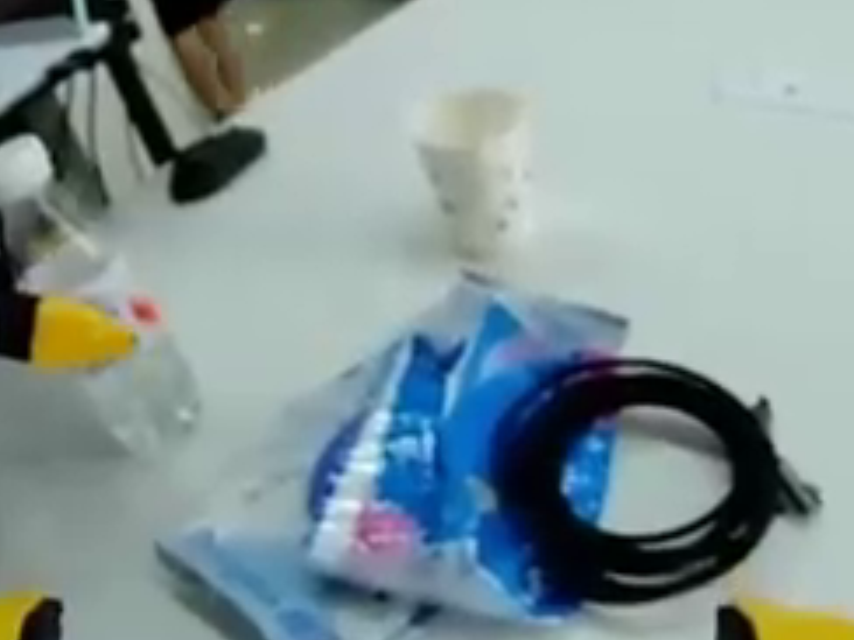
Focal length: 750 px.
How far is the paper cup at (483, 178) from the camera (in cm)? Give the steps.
Physical size ~ 5.2 cm
Edges: (428, 178), (523, 178)
Size in the image = 523 - 428 = 95 px
Depth = focal length * physical size / size in the image = 750 * 5.2 / 95 = 41.1 cm
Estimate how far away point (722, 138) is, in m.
0.470
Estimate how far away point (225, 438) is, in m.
0.375
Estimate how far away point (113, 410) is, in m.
0.346
